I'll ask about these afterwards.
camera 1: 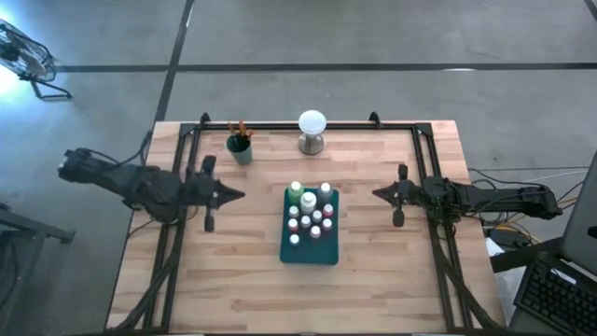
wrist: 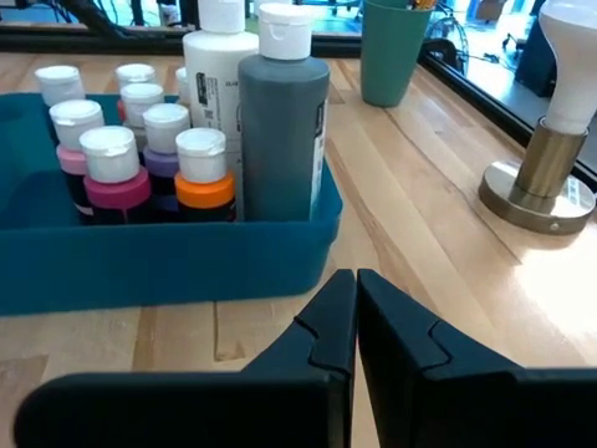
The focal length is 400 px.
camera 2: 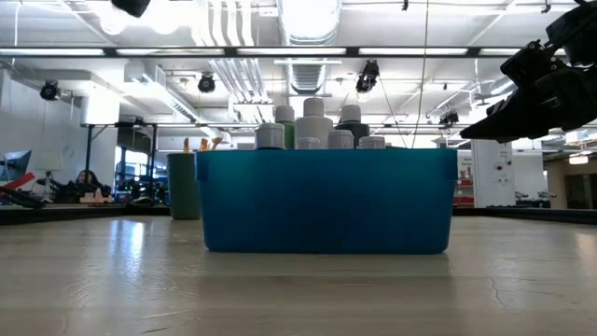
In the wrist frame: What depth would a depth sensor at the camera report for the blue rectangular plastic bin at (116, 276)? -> About 9.3 inches.
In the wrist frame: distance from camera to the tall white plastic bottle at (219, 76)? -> It's about 9.6 inches away.
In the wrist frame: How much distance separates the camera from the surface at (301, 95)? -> 8.2 inches from the camera.
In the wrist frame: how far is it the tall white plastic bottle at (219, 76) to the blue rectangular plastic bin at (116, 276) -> It comes to 5.1 inches.
